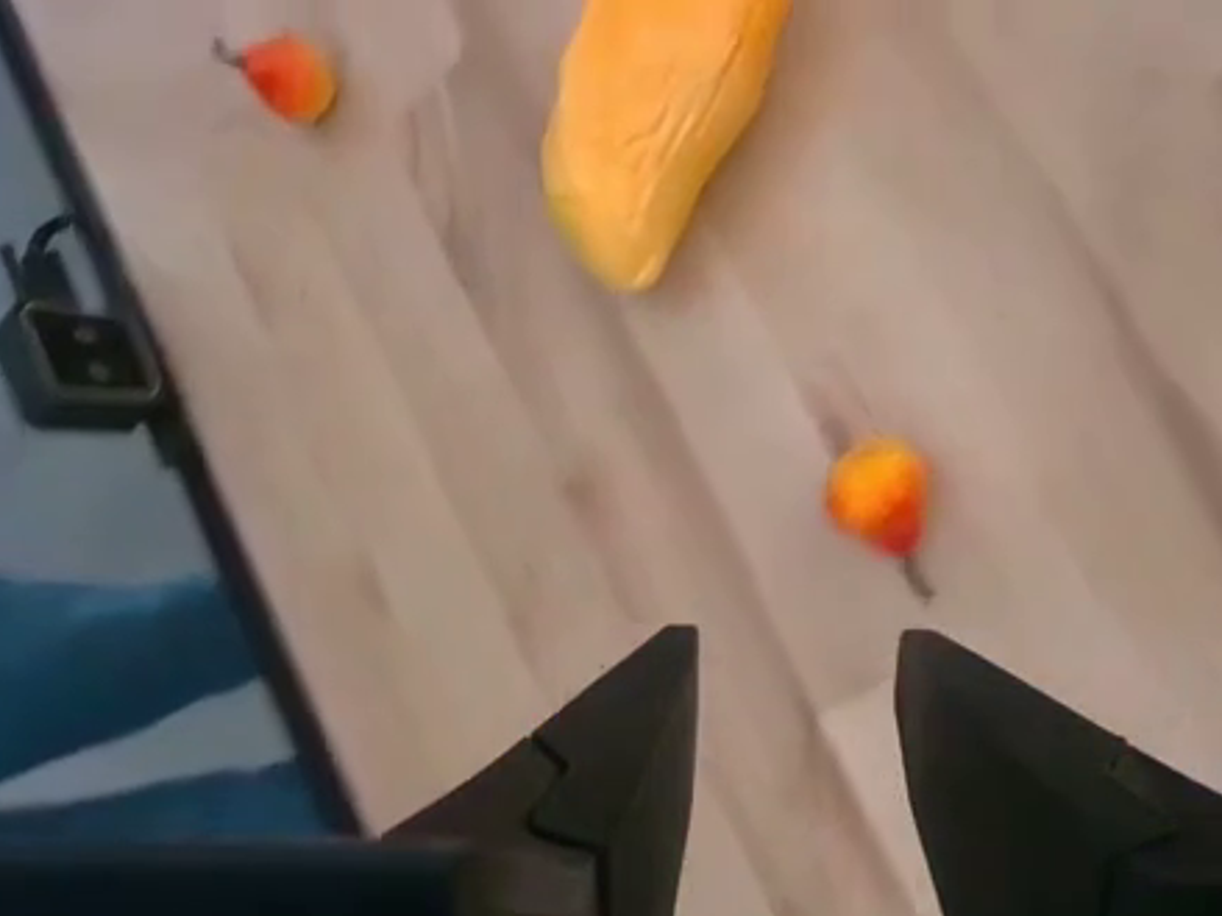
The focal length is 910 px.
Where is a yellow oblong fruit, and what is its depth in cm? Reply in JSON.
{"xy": [666, 59], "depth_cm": 25.1}
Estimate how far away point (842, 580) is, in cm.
28.5
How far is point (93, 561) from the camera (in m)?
0.427
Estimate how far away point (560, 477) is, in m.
0.322
